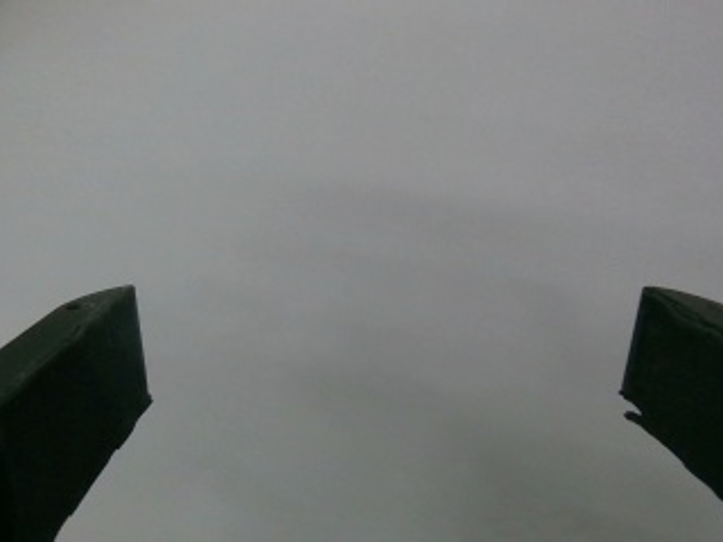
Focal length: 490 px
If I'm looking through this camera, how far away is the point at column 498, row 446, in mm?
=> The camera is 138 millimeters from the point at column 498, row 446.
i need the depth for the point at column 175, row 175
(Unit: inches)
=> I'd say 7 inches.
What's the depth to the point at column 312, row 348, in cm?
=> Approximately 15 centimeters.
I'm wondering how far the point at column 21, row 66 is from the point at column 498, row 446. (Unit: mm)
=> Straight line: 272 millimeters.
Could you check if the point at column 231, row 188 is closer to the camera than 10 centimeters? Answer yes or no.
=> No
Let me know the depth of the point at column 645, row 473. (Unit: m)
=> Roughly 0.13 meters.
